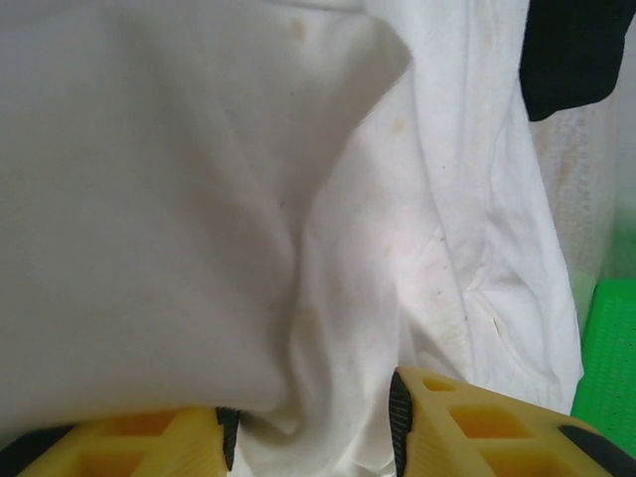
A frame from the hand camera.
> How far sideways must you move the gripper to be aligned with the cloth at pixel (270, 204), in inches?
Around 0.5 inches to the left.
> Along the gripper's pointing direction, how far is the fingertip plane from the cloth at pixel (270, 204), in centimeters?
Around 2.6 centimeters to go.
